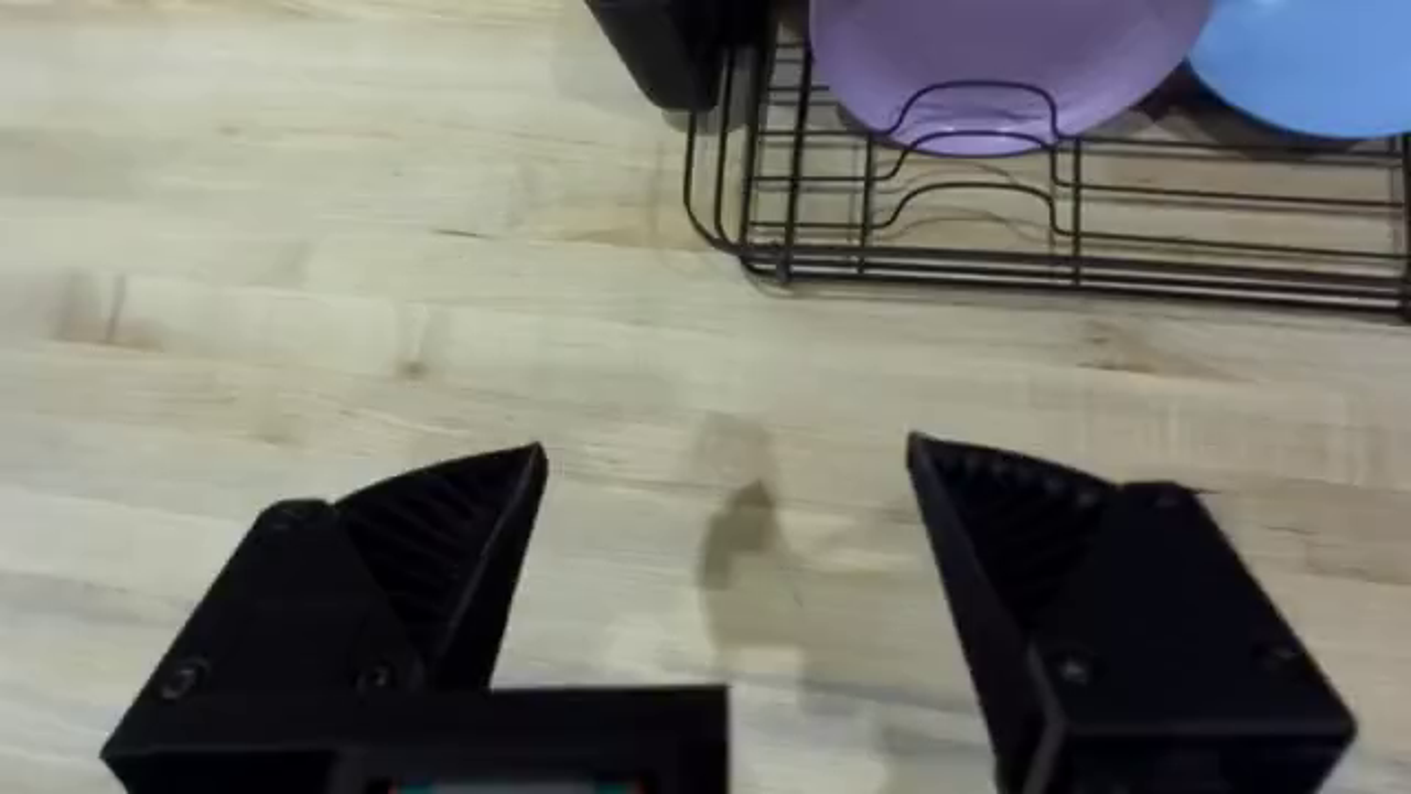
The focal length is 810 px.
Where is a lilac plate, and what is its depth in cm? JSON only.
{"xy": [929, 62], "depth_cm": 40.9}
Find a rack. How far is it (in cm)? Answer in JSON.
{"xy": [1178, 206], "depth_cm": 43.4}
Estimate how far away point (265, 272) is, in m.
0.49
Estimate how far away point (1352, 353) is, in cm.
40.9
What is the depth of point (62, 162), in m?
0.53
